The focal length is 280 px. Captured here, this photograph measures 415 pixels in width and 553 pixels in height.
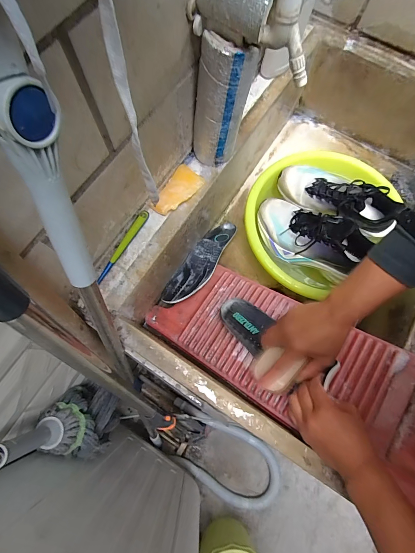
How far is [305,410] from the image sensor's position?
15.06 inches

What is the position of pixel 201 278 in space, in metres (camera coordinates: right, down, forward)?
(-0.013, 0.005, 0.592)

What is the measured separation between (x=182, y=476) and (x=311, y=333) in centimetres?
80.1

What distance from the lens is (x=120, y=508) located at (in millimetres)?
550

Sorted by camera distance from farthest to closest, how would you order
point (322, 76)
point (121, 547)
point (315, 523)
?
1. point (315, 523)
2. point (322, 76)
3. point (121, 547)

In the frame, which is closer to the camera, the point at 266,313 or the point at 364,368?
the point at 364,368

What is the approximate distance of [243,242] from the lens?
682 mm

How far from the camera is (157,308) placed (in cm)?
60.8

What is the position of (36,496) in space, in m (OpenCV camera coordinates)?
(-0.280, 0.360, 0.458)

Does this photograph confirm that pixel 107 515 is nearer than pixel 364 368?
No

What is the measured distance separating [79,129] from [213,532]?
1.274m

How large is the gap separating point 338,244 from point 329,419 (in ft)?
0.999

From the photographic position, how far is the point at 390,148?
0.738m

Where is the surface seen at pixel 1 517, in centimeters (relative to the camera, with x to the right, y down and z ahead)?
(-29.1, 34.0, 39.6)

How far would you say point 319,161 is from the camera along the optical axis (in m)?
0.638

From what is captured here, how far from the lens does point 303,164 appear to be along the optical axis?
0.641 metres

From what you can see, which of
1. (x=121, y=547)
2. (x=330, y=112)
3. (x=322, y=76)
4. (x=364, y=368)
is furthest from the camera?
(x=330, y=112)

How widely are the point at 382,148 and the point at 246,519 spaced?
1301 millimetres

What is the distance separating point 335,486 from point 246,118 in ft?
2.089

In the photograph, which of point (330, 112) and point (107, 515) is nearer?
point (107, 515)

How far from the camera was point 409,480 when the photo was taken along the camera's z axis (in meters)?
0.353

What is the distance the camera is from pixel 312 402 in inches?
14.83

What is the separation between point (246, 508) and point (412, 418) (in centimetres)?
92.7
